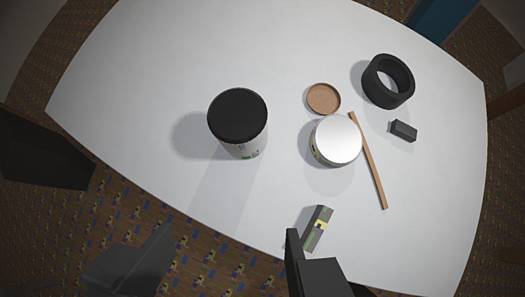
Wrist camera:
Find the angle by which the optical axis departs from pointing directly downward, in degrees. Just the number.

13

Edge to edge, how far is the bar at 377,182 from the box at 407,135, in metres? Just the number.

0.061

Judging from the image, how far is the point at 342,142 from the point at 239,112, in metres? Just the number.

0.168

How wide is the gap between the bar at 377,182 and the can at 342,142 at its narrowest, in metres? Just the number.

0.008

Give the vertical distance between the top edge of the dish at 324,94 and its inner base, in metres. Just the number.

0.008

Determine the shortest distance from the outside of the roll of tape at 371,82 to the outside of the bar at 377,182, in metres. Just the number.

0.050

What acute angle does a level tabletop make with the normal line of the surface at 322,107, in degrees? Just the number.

90

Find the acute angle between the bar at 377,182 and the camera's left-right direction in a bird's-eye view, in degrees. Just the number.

73

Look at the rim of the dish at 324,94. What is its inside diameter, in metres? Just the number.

0.061

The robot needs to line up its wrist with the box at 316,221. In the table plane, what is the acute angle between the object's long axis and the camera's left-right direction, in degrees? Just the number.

62

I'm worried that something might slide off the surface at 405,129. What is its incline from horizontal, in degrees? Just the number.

0

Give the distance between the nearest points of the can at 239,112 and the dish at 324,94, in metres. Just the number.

0.085

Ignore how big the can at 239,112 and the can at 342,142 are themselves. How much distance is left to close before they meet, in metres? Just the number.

0.069

